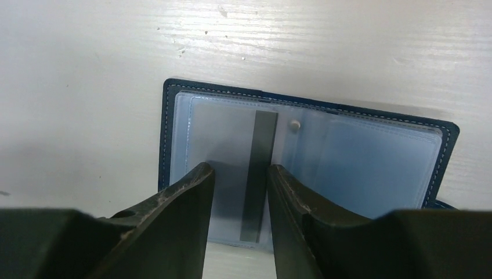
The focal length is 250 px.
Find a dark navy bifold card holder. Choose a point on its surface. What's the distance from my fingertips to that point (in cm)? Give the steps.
Where the fingertips would meet: at (239, 169), depth ≈ 14.9 cm
Dark navy bifold card holder: at (368, 155), depth ≈ 14.1 cm
Forward = object depth − fingertip depth = 14.1 − 14.9 = -0.8 cm
Right of the fingertips ≈ 7.3 cm
Down from the fingertips ≈ -0.9 cm
Total distance = √(forward² + right² + down²) = √((-0.8)² + 7.3² + (-0.9)²) = 7.4 cm
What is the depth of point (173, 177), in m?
0.16
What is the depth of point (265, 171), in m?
0.15
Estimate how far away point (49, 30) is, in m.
0.15
